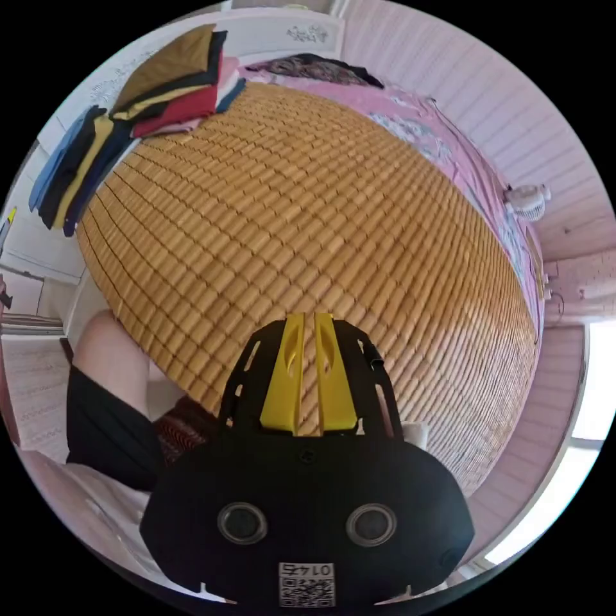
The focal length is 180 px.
Which sits further from the lens, point (184,292) or point (432,402)? Answer: Point (432,402)
Who's closer to the camera, point (192,247) or point (350,192)? Answer: Point (192,247)
How much more remote from the camera is point (228,246) than point (351,376) (cm)? Answer: About 14.7cm
So how far away from us is point (280,294) in this picture (cm)? Answer: About 22.4cm
Distance between point (280,294) and point (432,402) please
Measure in cm. Answer: About 31.4cm
dist point (192,247) to point (351,376) (cm)? Answer: About 26.1cm
